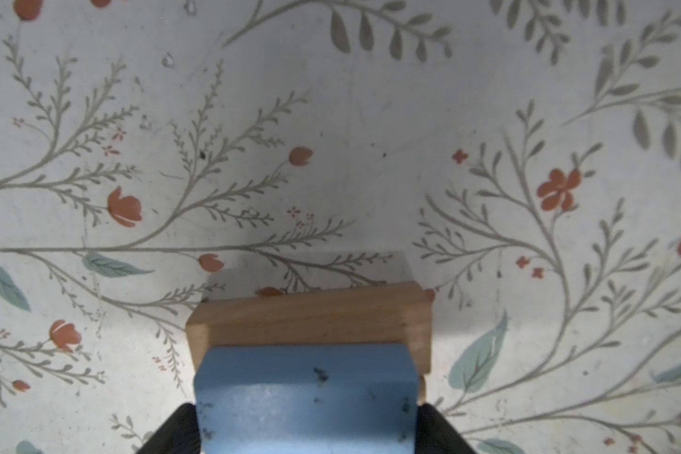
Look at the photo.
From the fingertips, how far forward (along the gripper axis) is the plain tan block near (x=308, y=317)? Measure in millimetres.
About 13 millimetres along the axis.
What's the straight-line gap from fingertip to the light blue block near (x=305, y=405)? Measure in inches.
About 0.5 inches.
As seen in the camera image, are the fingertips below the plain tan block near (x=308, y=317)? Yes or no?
Yes.
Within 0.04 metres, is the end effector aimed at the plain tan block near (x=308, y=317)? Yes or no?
yes
